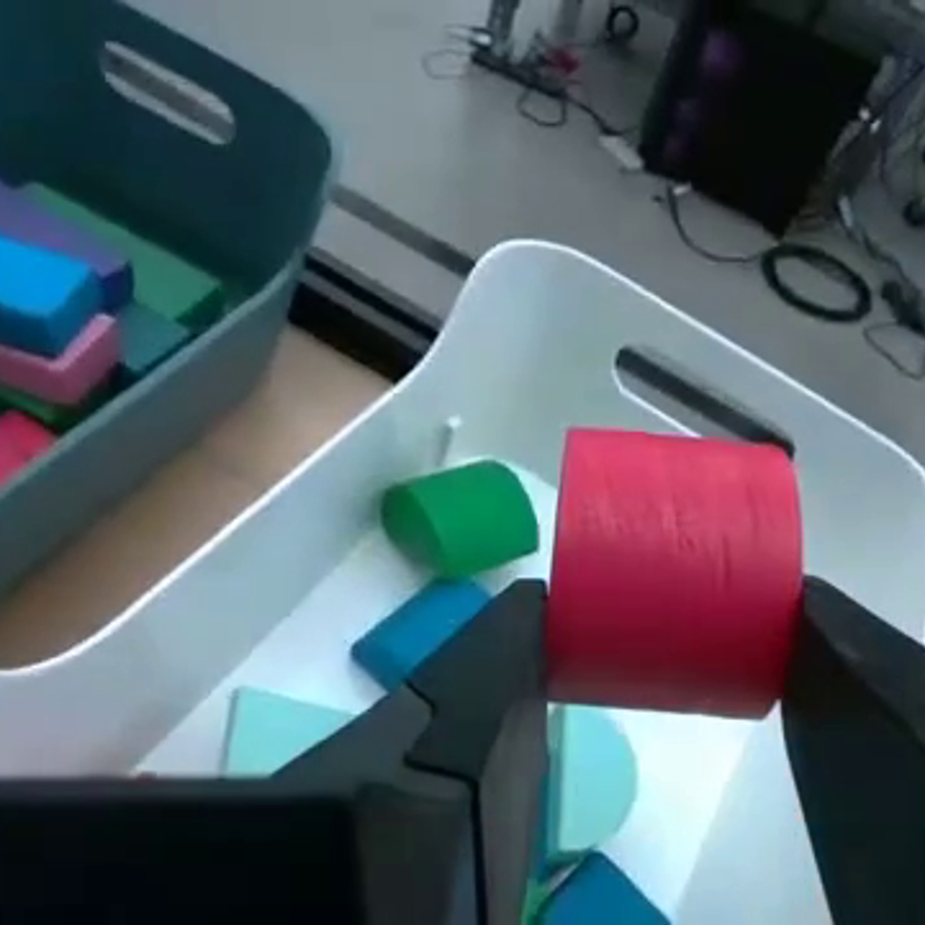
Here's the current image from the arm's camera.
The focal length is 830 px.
Question: between the green rounded block at (461,522) and the teal bin at (199,158) which is further from camera
A. the teal bin B. the green rounded block
Answer: A. the teal bin

Question: How much jaw opening does the green rounded block at (461,522) require?
A. 1 inch B. 4 inches C. 2 inches
Answer: A. 1 inch

